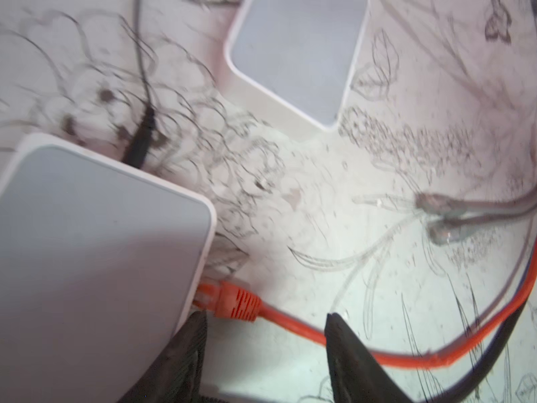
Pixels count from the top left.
Looking down the gripper's axis, how far ahead of the tips is the black power lead @ (136, 151)?
1.7 inches
up/down in my cam frame to face the black power lead @ (136, 151)
up
Tell me the sideways offset of the black power lead @ (136, 151) relative to the end effector.
left 2.3 inches
